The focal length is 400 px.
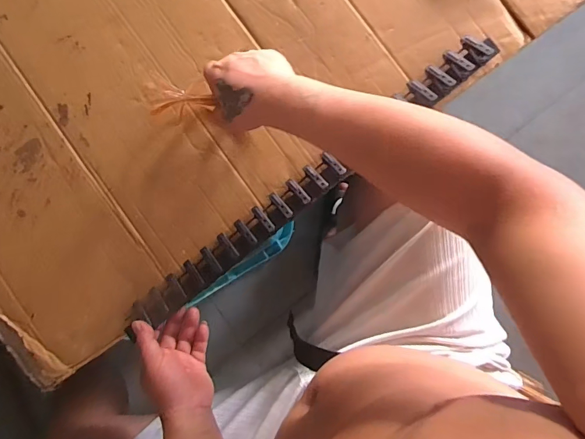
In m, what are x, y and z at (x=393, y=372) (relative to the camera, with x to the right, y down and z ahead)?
(0.102, 0.155, 0.417)

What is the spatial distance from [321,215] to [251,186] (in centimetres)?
40.8

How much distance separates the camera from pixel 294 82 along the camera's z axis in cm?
38.1

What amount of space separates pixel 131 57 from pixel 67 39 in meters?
0.089

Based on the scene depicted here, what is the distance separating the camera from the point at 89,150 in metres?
0.511

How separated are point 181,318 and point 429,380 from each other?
30.0 cm

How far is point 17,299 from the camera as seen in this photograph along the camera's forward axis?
1.626 feet

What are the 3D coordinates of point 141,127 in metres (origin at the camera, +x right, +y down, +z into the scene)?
(-0.198, -0.120, 0.514)

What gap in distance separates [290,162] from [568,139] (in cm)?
74.4

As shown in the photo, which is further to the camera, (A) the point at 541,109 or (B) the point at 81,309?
(A) the point at 541,109

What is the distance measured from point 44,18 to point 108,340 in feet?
1.432

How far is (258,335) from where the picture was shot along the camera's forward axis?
0.943 metres

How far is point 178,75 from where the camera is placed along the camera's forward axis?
51.5 cm

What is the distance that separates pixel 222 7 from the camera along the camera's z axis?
521mm

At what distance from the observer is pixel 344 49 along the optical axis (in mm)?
519

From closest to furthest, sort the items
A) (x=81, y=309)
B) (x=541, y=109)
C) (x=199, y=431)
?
(x=199, y=431)
(x=81, y=309)
(x=541, y=109)

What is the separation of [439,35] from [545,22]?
128mm

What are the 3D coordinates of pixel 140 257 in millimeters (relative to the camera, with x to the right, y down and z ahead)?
(-195, 49, 501)

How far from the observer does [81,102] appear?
513 mm

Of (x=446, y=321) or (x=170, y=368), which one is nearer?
(x=170, y=368)

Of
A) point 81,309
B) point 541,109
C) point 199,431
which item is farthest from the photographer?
point 541,109

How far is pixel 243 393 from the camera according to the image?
57.3 centimetres

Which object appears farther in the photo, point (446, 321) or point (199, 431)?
point (446, 321)
